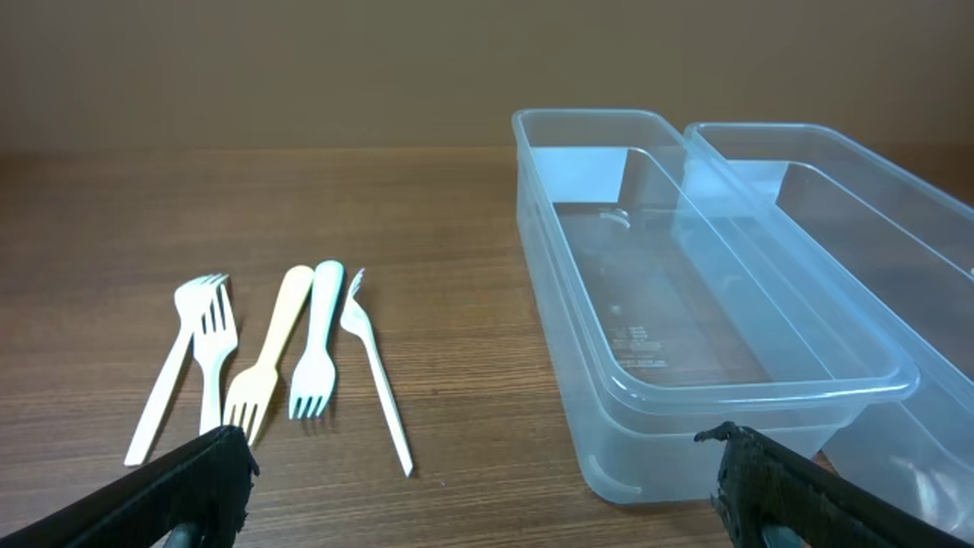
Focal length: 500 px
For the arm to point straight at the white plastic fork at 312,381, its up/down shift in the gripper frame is 4.6 inches down.
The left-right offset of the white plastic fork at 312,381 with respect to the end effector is 4.2 inches to the left.
